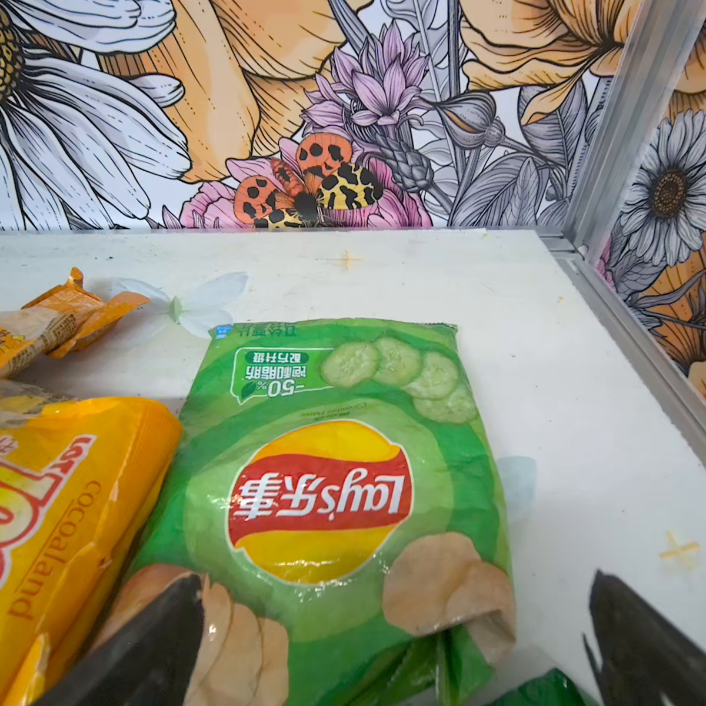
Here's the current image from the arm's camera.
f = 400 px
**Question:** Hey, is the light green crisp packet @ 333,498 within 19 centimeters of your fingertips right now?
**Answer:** Yes.

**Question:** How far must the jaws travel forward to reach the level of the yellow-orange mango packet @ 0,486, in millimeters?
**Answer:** 45

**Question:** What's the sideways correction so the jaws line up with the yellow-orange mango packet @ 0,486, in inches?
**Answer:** 5.3 left

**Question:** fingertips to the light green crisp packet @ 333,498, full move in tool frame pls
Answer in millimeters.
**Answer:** 25 left, 39 down and 73 forward

